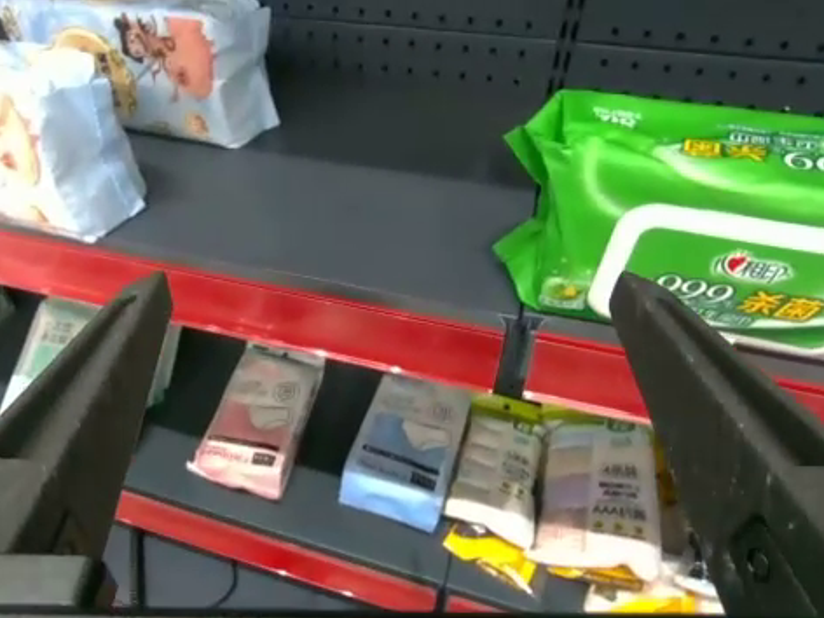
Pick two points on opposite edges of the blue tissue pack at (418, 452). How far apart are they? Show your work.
Actual size ≈ 11.7 cm
Opposite edges: (359, 436), (454, 463)
Size in pixels = √((454 - 359)² + (463 - 436)²) = 99 px
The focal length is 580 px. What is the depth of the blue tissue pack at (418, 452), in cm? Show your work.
Distance from the camera = focal length × actual size / size in pixels = 580 × 11.7 / 99 = 68.5 cm
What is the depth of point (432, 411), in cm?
72.1
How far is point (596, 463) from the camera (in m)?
0.652
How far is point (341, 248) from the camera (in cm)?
36.7
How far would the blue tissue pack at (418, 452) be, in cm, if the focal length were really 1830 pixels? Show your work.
Distance from the camera = focal length × actual size / size in pixels = 1830 × 11.7 / 99 = 216.3 cm
